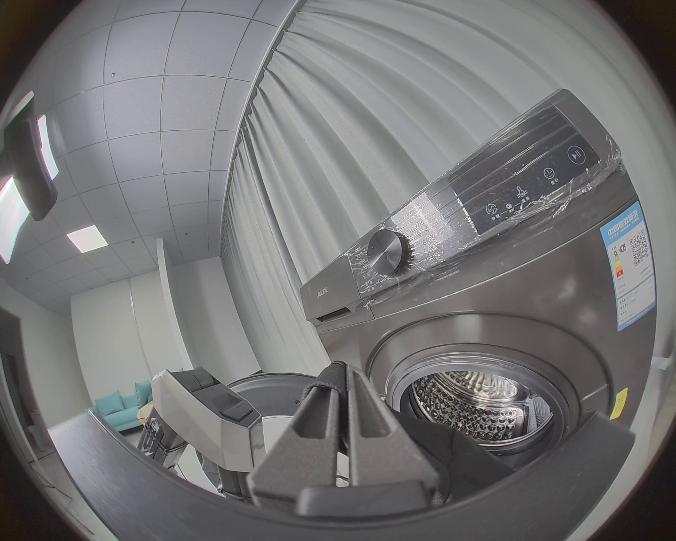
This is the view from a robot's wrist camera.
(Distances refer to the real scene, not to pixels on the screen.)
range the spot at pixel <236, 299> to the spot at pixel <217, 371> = 1535mm
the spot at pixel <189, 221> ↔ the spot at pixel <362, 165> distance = 3134mm
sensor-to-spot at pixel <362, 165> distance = 799mm
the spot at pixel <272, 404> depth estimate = 302mm
